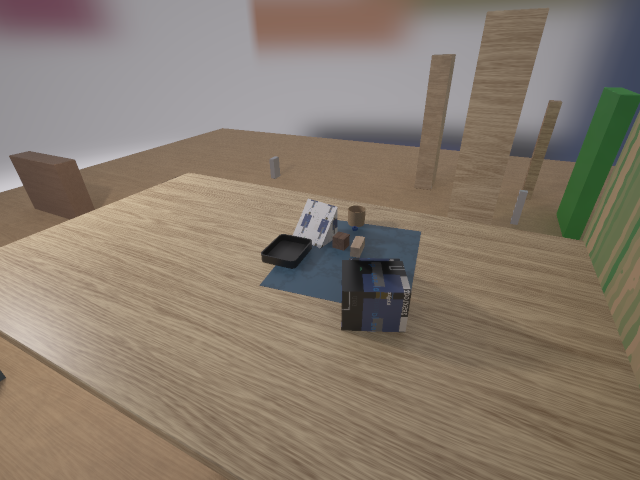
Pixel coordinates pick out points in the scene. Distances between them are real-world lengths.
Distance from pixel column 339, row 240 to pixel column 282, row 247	167 mm
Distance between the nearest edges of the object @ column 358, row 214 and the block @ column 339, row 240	107 mm
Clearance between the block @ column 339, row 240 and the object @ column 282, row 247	59 mm
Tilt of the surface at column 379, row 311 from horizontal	90 degrees
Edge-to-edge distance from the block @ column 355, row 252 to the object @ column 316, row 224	72 mm
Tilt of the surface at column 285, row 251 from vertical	90 degrees
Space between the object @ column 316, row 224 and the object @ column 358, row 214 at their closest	80 mm
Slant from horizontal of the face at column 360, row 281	0 degrees
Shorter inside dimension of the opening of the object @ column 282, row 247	99 mm
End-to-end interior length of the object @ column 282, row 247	118 mm
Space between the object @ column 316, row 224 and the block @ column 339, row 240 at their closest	21 mm
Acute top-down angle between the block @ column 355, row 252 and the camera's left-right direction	71 degrees
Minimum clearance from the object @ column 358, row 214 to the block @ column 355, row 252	109 mm
